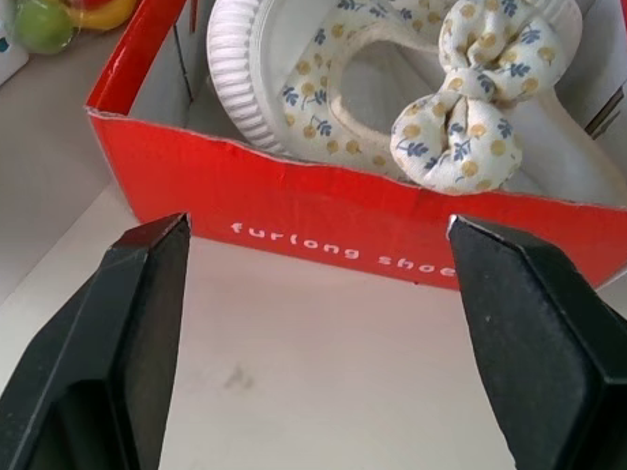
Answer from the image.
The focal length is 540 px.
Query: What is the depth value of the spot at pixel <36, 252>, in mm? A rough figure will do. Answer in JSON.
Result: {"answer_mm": 241}
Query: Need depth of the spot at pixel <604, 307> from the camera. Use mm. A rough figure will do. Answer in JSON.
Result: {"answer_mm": 72}
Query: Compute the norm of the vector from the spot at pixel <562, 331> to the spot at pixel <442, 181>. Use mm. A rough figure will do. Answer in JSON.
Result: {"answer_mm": 106}
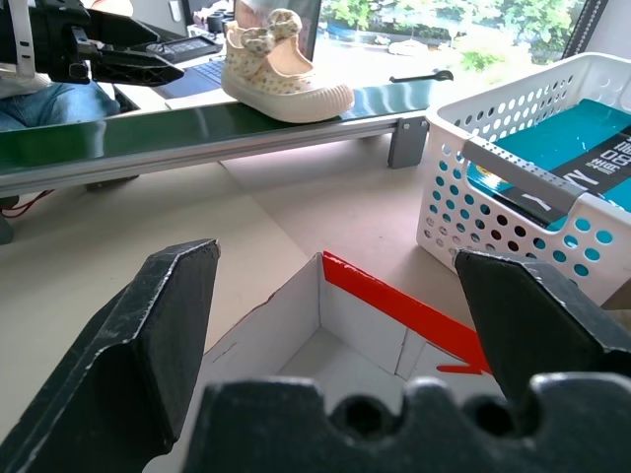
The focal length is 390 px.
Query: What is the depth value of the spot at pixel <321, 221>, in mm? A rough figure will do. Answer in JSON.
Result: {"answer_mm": 409}
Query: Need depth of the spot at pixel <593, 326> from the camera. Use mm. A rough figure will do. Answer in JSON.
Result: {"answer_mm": 60}
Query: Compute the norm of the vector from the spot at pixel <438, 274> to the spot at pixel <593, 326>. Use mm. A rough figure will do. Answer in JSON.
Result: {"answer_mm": 298}
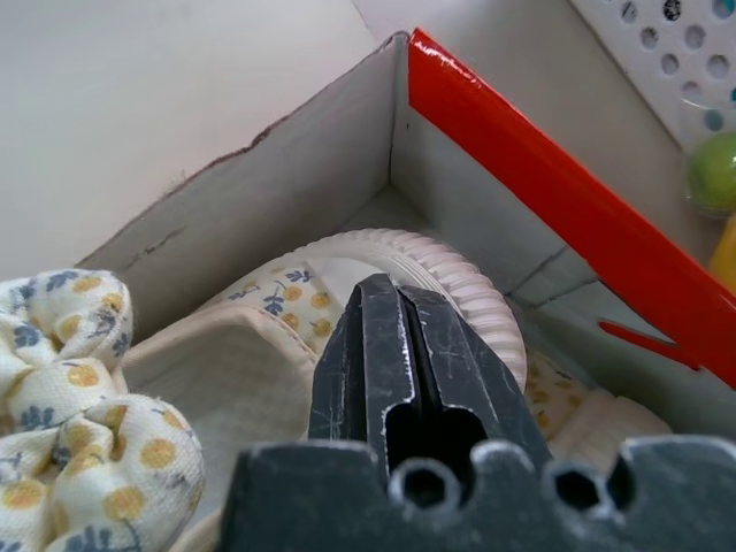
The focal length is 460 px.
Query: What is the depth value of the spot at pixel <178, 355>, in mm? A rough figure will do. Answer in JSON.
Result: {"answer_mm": 122}
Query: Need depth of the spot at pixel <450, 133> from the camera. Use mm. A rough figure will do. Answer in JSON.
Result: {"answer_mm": 123}
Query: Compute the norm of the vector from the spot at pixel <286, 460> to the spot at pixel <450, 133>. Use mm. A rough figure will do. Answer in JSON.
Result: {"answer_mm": 101}
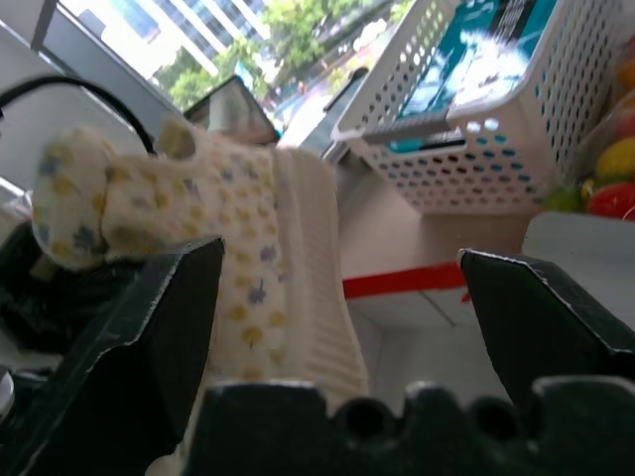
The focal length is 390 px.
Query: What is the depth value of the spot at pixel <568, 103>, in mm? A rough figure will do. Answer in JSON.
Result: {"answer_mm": 279}
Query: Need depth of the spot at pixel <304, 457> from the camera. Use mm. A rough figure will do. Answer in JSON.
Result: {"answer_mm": 42}
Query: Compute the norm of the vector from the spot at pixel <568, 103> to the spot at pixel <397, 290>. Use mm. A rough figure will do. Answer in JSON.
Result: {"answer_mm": 181}
